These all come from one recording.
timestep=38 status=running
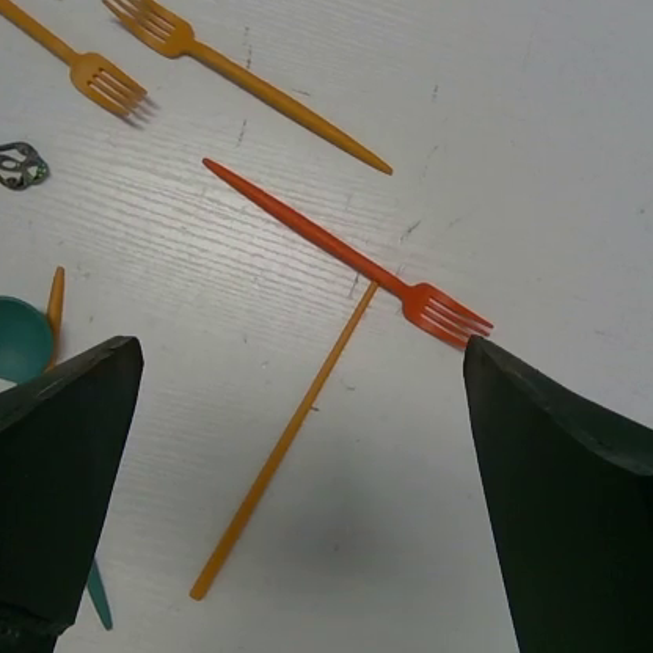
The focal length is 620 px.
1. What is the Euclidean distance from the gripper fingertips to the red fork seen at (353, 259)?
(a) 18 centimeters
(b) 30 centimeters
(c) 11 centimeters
(a)
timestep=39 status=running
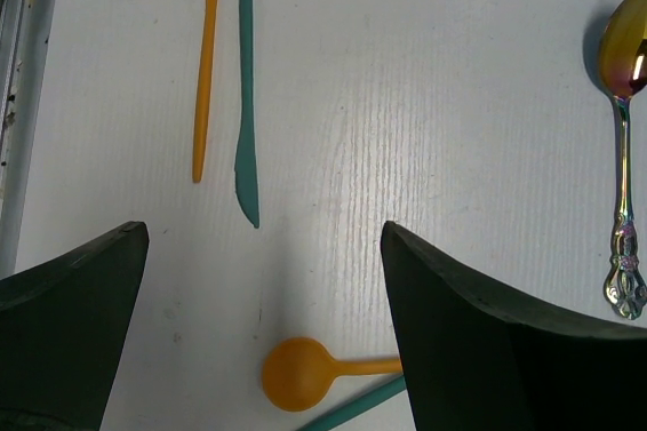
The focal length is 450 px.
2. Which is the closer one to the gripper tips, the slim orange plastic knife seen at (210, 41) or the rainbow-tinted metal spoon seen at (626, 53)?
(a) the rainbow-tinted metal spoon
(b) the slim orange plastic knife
(b)
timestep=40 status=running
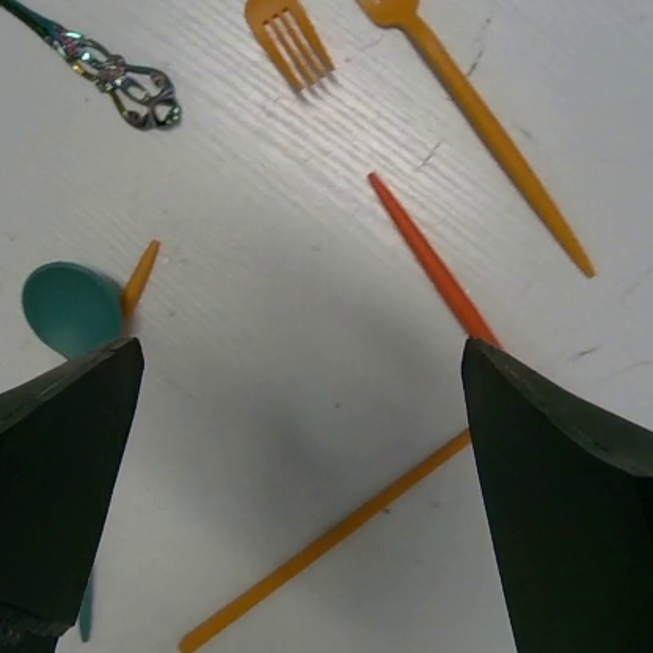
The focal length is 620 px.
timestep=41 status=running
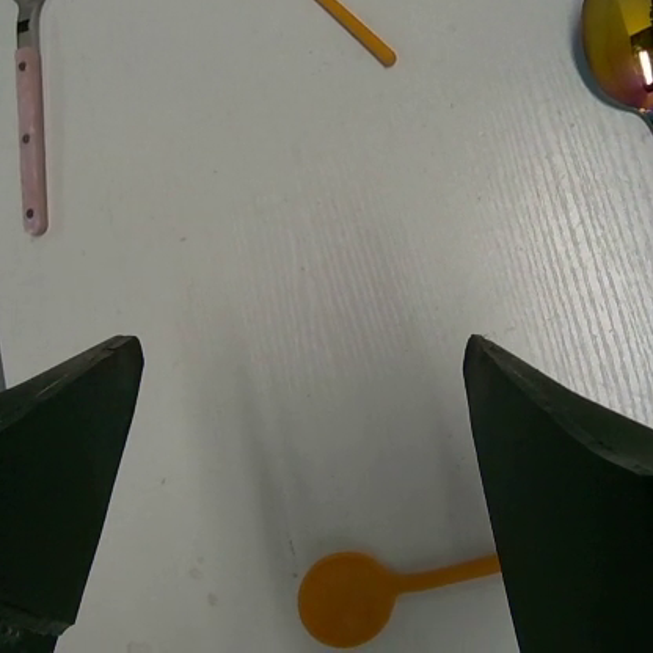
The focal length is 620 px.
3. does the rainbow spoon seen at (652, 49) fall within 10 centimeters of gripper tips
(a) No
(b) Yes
(a)
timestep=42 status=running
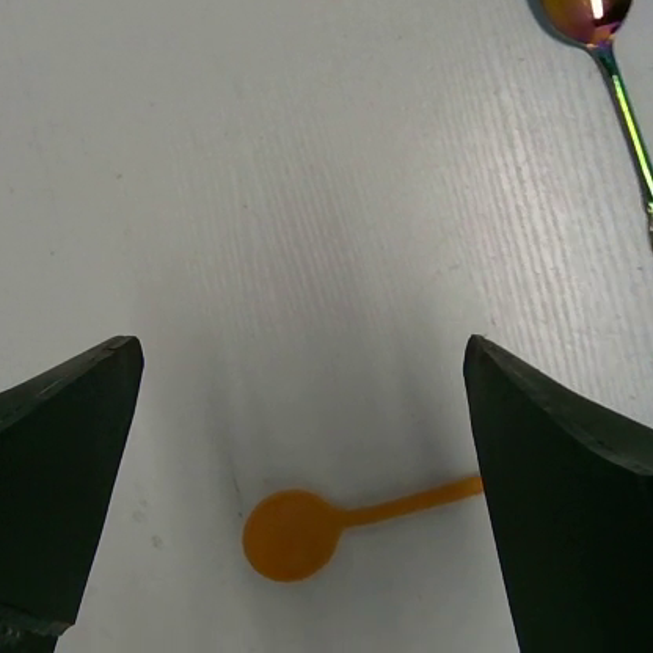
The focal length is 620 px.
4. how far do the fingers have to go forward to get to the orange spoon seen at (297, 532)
1 centimeter.
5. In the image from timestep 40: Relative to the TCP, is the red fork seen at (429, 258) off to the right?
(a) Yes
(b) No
(a)
